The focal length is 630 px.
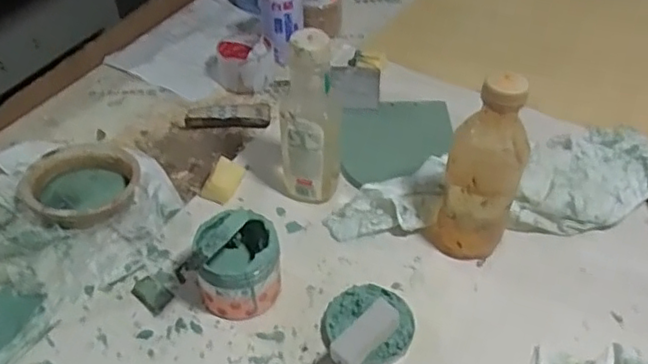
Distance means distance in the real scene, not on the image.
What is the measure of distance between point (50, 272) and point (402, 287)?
0.369 meters

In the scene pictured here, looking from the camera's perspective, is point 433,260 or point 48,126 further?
point 48,126

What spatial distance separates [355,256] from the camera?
0.681m

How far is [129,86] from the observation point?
930 mm

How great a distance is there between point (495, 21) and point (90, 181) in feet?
2.144

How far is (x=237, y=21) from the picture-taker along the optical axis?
104.9 cm

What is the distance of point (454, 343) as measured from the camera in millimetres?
606

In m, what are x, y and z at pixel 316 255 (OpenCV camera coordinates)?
(-0.008, 0.079, 0.680)

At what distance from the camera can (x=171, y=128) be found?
86.8cm

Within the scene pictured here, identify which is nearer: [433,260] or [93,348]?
[93,348]

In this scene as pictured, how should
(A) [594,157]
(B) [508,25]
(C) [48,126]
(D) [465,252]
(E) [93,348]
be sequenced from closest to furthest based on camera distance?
(E) [93,348]
(D) [465,252]
(A) [594,157]
(C) [48,126]
(B) [508,25]

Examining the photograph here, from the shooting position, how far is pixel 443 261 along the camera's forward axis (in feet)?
2.219

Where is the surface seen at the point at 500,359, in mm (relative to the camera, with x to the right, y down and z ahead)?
(165, 165, 590)

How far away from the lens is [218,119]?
33.76 inches

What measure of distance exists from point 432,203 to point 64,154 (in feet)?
1.438

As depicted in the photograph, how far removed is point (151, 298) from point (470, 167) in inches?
13.18

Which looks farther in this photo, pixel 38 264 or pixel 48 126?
pixel 48 126

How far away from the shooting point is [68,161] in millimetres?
764

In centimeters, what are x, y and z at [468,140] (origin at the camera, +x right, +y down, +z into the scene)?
(13.6, -3.9, 59.5)

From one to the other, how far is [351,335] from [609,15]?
0.739m

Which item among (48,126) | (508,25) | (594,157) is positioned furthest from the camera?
(508,25)

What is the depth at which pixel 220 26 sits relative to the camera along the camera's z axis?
1.034 meters

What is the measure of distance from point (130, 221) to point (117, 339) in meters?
0.160
